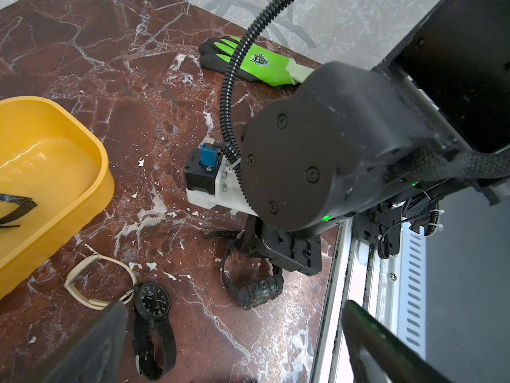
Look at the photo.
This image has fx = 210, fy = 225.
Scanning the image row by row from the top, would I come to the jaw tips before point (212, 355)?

Yes.

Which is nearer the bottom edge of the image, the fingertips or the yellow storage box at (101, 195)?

The fingertips are closer to the bottom edge than the yellow storage box at (101, 195).

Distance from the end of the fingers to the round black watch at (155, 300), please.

Estimated at 6.9in.

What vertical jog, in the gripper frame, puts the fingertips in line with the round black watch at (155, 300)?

Shift 4.7in down.

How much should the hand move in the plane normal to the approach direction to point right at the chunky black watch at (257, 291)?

It's 0.9in right and 4.1in down.

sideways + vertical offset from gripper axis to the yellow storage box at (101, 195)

Move 6.2in left and 1.1in down.

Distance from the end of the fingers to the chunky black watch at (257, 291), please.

Estimated at 5.6in.

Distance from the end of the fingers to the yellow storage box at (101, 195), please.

Estimated at 8.8in.

